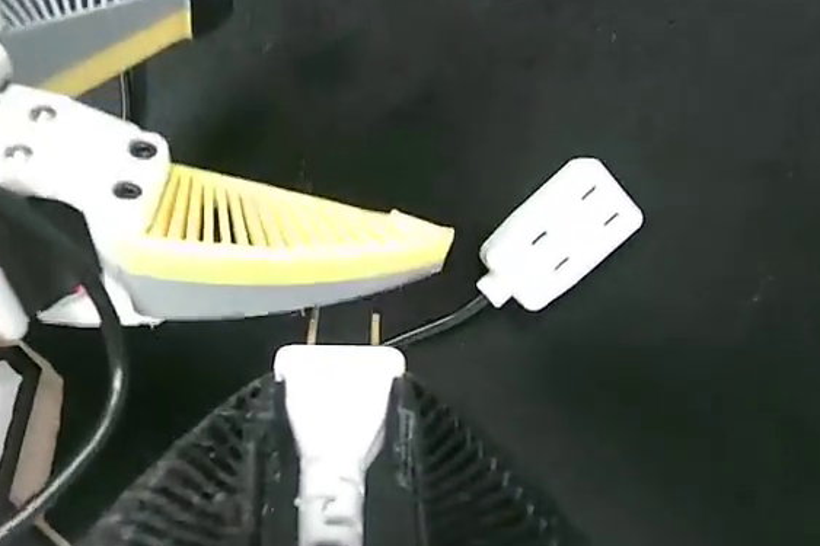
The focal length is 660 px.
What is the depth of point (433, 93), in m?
0.231
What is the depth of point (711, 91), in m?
0.231
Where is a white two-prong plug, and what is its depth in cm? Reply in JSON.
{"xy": [337, 388], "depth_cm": 13.2}
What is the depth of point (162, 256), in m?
0.126
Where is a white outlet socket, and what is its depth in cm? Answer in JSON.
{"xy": [564, 232], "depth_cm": 22.3}
